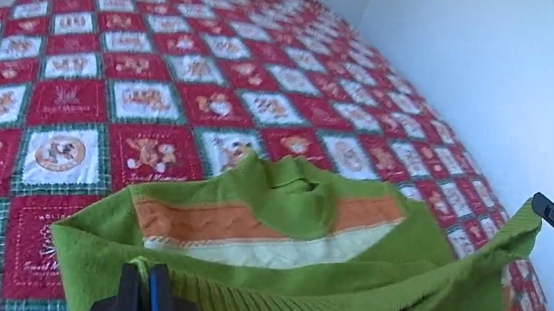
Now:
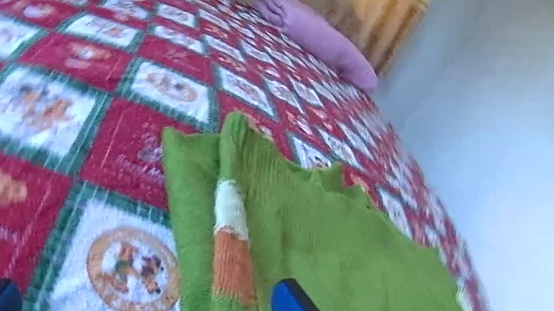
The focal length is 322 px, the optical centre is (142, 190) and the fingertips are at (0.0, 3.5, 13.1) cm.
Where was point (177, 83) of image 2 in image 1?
[65, 146]
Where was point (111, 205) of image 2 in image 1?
out of view
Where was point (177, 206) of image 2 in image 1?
[71, 300]
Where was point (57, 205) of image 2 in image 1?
out of view
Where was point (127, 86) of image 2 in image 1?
[19, 181]
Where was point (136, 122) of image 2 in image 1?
[34, 218]
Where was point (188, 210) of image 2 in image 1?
[79, 300]
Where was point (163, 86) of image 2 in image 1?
[50, 160]
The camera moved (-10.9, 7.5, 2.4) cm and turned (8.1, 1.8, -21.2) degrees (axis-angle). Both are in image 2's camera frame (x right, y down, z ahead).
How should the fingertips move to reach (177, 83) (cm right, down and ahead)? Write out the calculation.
Match in image 1: (65, 146)
Lens distortion: small
Corrected for the turn = (65, 146) rotated by (-8.1, -1.8, 21.2) degrees = (68, 164)
Parallax in x = 68 - 177 = -109 px
Pixels from centre = 68 - 142 = -74 px
Depth = (focal length * move right - pixels from centre * move ahead) / parallax = (322 * (-10.9) - (-74) * 2.4) / (-109) = (-3509.8 - (-177.6)) / (-109) = -3332.2 / (-109) = 30.6 cm
Right of the camera: about 3.5 cm
Down from the camera: about -10.6 cm
Offset = (right, down, depth) - fingertips = (3.5, -10.6, 30.6) - (0.0, 3.5, 13.1) = (3.5, -14.1, 17.5) cm
Would closing now pinch that exact spot? no
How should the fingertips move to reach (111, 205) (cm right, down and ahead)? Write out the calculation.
Match in image 1: out of view, so can't triangulate
Depth by eye: about 18.1 cm
Right of the camera = (x - centre x) * depth / focal length = (111 - 142) * 18.1 / 322 = -1.7 cm
Down from the camera = (y - centre y) * depth / focal length = (205 - 190) * 18.1 / 322 = 0.8 cm
Offset = (right, down, depth) - fingertips = (-1.7, 0.8, 18.1) - (0.0, 3.5, 13.1) = (-1.7, -2.7, 5.0) cm
Would closing now pinch that exact spot? no
